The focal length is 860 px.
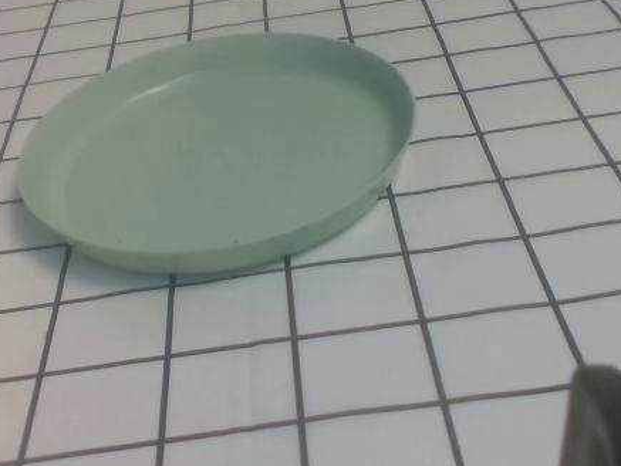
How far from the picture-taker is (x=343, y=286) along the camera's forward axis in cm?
35.2

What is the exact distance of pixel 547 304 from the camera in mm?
332

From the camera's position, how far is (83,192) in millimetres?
417

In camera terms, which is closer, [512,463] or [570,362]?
[512,463]

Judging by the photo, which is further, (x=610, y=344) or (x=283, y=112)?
(x=283, y=112)

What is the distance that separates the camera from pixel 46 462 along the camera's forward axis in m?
0.301

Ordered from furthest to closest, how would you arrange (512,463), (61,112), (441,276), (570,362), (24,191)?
1. (61,112)
2. (24,191)
3. (441,276)
4. (570,362)
5. (512,463)

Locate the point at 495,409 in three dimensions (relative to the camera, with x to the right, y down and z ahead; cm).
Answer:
(6.4, 6.1, 29.7)

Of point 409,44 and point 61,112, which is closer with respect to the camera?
point 61,112

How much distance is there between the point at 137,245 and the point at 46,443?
0.345 ft

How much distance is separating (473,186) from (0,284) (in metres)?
0.214

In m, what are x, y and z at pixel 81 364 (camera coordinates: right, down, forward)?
(-0.089, 0.051, 0.335)

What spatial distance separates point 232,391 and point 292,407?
0.024m

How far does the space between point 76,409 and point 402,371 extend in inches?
4.80

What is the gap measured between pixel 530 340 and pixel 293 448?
9.7 centimetres

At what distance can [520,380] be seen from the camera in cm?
30.5

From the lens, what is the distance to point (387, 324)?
13.11 inches

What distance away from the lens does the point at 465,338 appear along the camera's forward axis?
32.3cm

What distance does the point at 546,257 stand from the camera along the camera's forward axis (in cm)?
35.2

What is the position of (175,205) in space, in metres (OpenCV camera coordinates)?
(-0.063, -0.013, 0.402)

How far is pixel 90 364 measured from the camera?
0.335 m

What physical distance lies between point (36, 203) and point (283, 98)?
142mm

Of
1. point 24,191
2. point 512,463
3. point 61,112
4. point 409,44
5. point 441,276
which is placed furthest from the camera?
point 409,44
